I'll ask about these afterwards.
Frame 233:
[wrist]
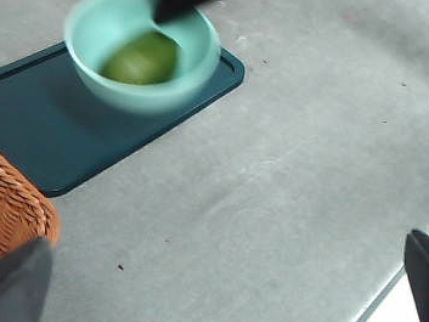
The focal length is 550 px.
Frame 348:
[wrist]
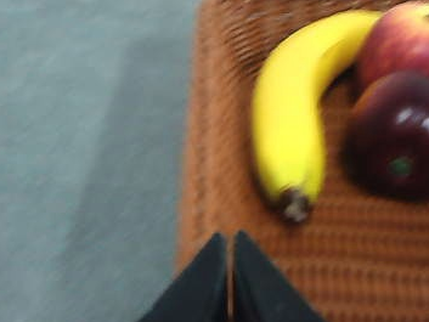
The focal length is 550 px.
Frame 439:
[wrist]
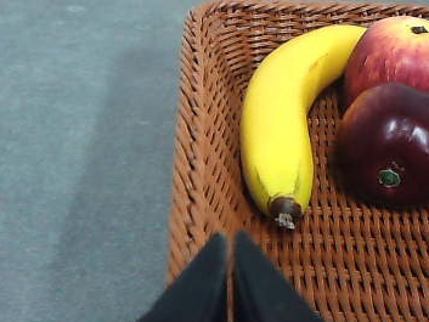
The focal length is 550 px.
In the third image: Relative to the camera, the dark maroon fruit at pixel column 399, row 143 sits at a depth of 26.7 centimetres.
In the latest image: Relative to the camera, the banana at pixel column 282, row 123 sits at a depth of 28.4 centimetres.
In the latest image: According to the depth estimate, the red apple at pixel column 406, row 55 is 30.7 centimetres from the camera.
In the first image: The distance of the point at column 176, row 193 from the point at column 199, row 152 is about 5.4 centimetres.
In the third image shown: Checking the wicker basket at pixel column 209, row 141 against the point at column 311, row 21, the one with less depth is the wicker basket at pixel column 209, row 141.
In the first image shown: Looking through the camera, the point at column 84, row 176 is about 48.7 centimetres away.
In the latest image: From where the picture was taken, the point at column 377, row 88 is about 29.1 centimetres away.
